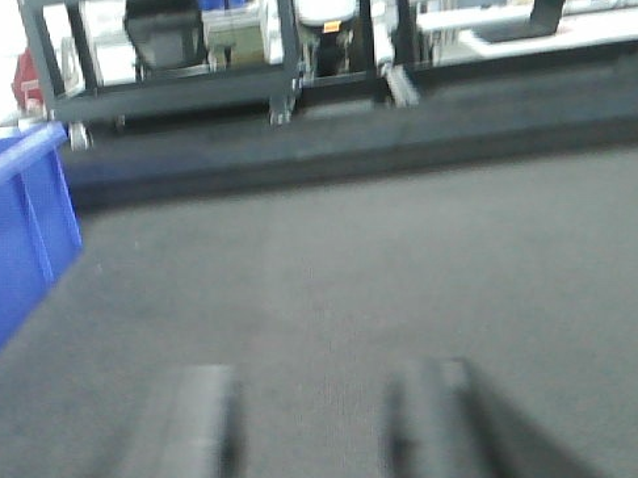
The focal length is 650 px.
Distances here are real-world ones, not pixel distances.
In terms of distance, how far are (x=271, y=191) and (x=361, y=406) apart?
53.1cm

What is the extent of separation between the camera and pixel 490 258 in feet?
2.29

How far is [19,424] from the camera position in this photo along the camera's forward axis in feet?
1.76

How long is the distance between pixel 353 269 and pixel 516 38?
5.386ft

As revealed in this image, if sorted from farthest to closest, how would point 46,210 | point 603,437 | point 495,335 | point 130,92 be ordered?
point 130,92
point 46,210
point 495,335
point 603,437

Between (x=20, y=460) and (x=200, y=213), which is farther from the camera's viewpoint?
(x=200, y=213)

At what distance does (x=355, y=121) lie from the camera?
3.228ft

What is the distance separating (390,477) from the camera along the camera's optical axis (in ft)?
1.29

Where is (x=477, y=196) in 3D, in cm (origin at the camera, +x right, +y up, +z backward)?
(20.8, 5.7, -85.8)

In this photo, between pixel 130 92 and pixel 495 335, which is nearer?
pixel 495 335

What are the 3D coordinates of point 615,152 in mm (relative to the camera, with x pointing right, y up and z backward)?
(416, 121, -925)

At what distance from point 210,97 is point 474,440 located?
162.4 centimetres

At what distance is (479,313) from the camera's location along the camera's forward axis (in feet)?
1.98

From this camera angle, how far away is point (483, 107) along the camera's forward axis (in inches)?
38.38

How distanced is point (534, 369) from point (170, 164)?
2.150 ft

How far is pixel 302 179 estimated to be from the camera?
989 mm

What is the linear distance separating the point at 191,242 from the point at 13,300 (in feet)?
0.76

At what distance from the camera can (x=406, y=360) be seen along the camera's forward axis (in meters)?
0.55

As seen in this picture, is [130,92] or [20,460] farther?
[130,92]

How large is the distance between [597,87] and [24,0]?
133.2cm

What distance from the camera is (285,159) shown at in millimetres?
976

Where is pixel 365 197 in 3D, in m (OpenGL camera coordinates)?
(0.066, 0.058, -0.909)

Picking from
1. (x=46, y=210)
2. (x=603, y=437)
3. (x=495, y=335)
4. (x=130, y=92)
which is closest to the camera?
(x=603, y=437)
